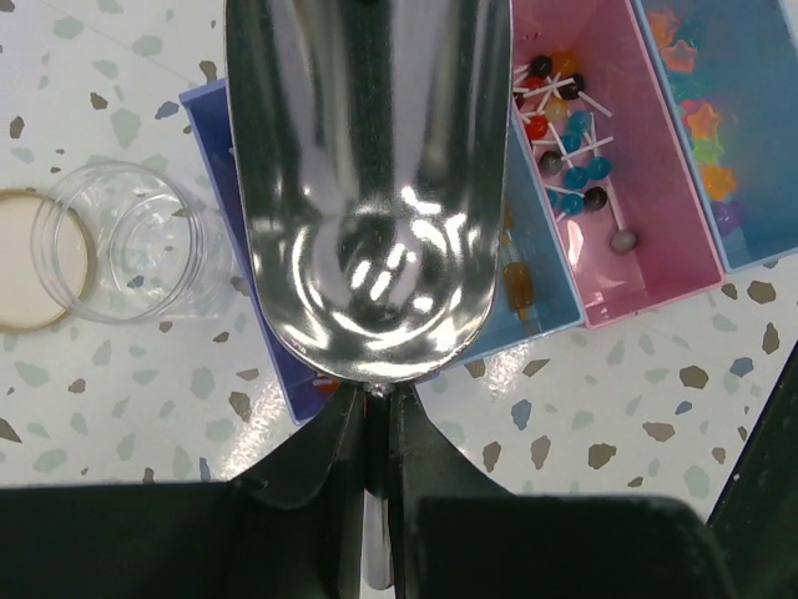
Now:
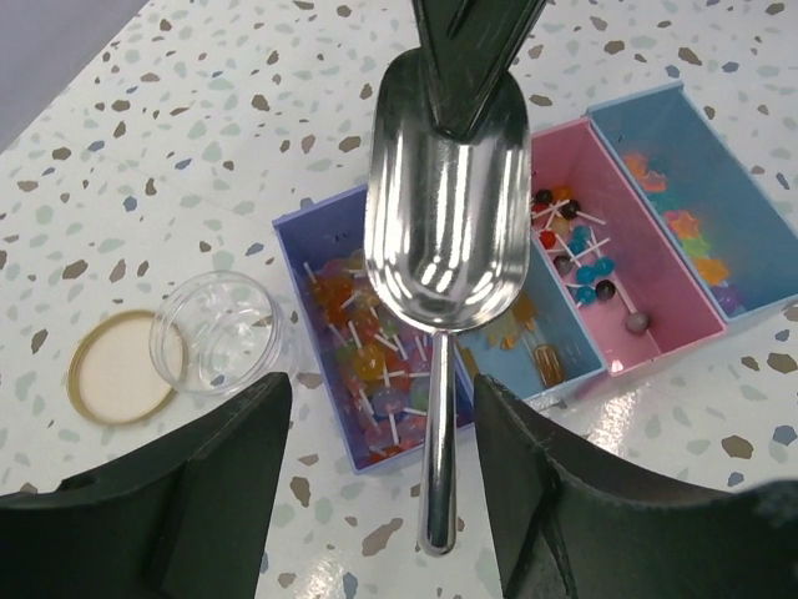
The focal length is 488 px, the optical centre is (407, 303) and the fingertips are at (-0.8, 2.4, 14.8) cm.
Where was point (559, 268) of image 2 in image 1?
[545, 169]
